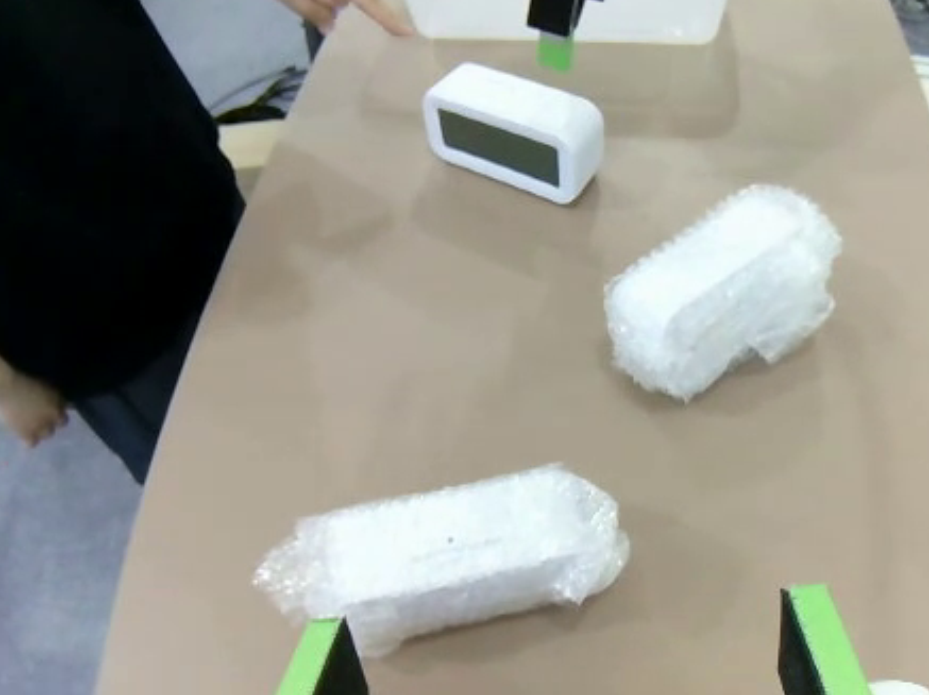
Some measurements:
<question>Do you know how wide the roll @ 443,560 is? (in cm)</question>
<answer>7.2</answer>
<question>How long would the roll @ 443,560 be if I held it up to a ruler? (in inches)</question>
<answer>6.9</answer>
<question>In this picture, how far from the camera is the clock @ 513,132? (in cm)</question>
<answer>54.0</answer>
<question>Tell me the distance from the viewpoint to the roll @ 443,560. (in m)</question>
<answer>0.371</answer>
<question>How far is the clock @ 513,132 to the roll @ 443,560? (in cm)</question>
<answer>32.4</answer>
